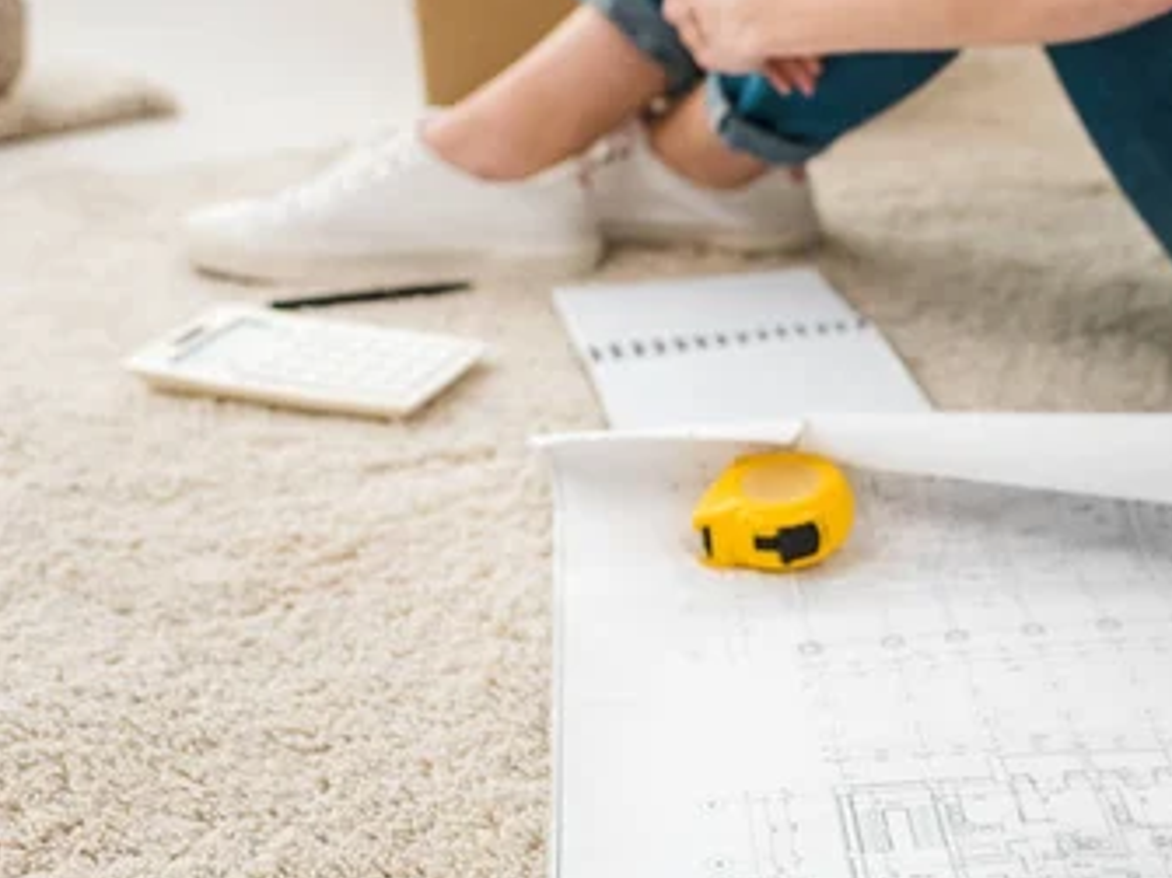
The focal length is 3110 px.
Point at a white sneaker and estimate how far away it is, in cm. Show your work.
Pixel: (400, 225)
Endpoints: (183, 232), (592, 218)
Apparent size = √((592 - 183)² + (232 - 218)²) = 409 px
Actual size ≈ 24.2 cm
Distance = focal length × actual size / apparent size = 3110 × 24.2 / 409 = 184.0 cm
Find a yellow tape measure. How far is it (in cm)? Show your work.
Pixel: (774, 512)
Endpoints: (694, 529), (851, 498)
Apparent size = √((851 - 694)² + (529 - 498)²) = 160 px
Actual size ≈ 7.4 cm
Distance = focal length × actual size / apparent size = 3110 × 7.4 / 160 = 143.8 cm
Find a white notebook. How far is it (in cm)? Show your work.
Pixel: (732, 351)
Endpoints: (572, 337), (907, 372)
Apparent size = √((907 - 572)² + (372 - 337)²) = 337 px
Actual size ≈ 18.7 cm
Distance = focal length × actual size / apparent size = 3110 × 18.7 / 337 = 172.6 cm
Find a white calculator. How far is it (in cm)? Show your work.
Pixel: (306, 362)
Endpoints: (134, 355), (481, 358)
Apparent size = √((481 - 134)² + (358 - 355)²) = 347 px
Actual size ≈ 18.6 cm
Distance = focal length × actual size / apparent size = 3110 × 18.6 / 347 = 166.7 cm
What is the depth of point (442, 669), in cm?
138.5
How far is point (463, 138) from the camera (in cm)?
184.5
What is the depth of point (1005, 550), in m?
1.46
